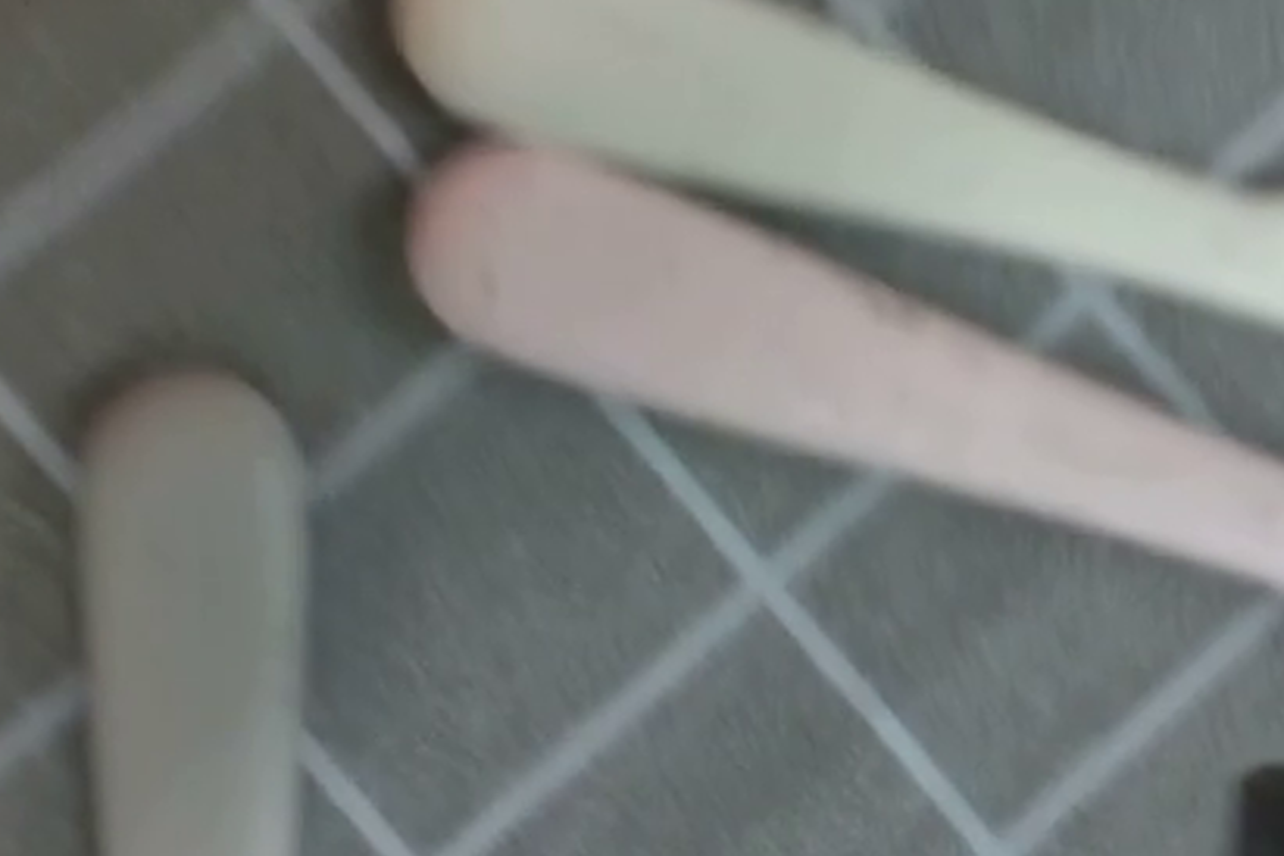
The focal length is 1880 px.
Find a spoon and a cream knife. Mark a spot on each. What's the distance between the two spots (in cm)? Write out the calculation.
Spoon: pixel (192, 467), depth: about 21.5 cm
Cream knife: pixel (551, 29), depth: about 21.3 cm
Offset across the image: about 6.4 cm
Depth offset = 21.5 - 21.3 = 0.2 cm
Distance = sqrt(offset across the image^2 + depth offset^2) = sqrt(6.4^2 + 0.2^2) = 6.4 cm
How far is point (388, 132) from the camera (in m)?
0.218
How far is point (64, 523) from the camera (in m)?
0.214
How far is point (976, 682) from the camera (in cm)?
21.7
